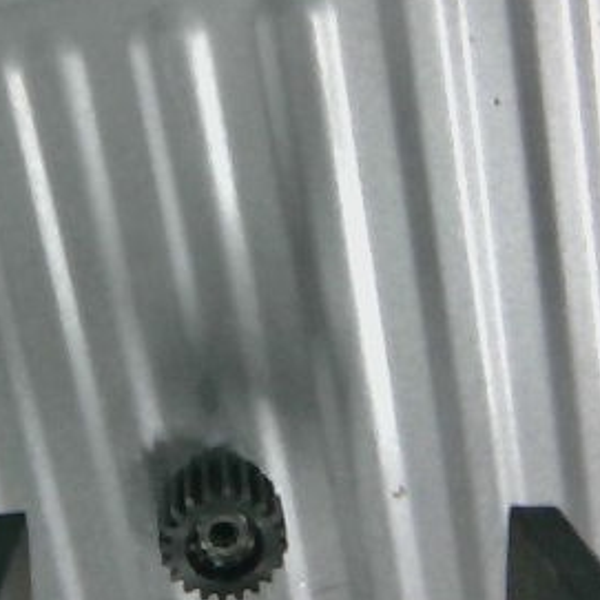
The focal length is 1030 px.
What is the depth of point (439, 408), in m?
0.179
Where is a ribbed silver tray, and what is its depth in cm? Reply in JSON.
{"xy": [328, 136], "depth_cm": 16.8}
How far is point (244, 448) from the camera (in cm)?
18.0
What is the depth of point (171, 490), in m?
0.177
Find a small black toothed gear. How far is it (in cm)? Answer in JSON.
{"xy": [220, 512], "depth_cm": 17.0}
